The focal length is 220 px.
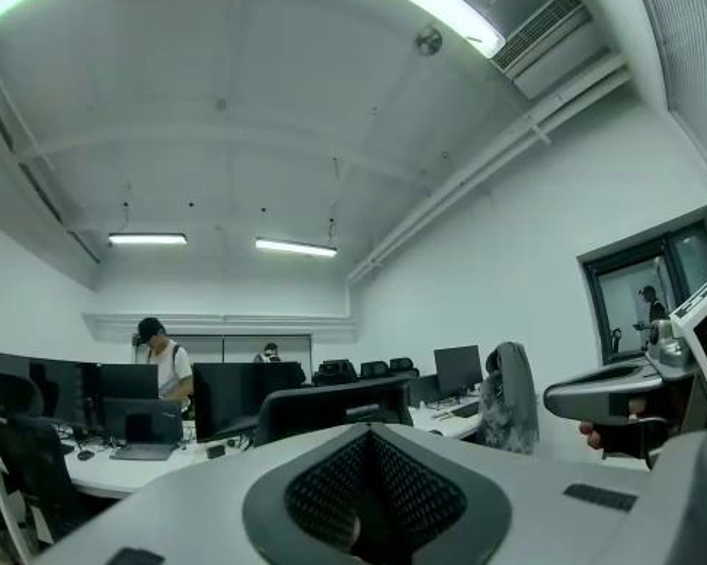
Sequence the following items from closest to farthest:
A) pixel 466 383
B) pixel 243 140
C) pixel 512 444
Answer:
pixel 512 444 < pixel 466 383 < pixel 243 140

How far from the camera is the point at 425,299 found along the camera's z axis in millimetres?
3097

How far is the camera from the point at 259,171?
262.4cm

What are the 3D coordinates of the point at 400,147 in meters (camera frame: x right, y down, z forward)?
(0.540, -1.623, 2.435)

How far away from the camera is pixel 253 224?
11.437 ft

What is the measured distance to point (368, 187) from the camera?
3059mm

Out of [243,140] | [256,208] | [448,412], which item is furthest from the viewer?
[256,208]

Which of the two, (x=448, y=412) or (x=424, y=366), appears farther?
(x=424, y=366)

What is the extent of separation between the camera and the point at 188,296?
141.57 inches

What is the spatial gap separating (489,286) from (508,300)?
0.920 feet

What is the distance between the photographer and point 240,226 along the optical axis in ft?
11.108

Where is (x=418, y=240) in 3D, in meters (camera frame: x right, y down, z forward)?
(0.999, -0.661, 3.344)

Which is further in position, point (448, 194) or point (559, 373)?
point (448, 194)

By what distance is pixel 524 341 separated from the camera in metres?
1.722

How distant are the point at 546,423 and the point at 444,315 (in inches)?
67.53

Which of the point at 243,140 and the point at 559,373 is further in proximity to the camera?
the point at 243,140

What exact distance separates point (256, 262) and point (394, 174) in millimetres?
3069

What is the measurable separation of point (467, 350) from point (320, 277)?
3457mm

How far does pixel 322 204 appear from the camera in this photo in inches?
131.14

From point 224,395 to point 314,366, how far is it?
12.361 feet

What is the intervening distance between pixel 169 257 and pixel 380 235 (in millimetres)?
4097

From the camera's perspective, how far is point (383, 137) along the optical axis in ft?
7.596

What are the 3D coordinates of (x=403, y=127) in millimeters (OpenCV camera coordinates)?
(526, -1732, 2187)
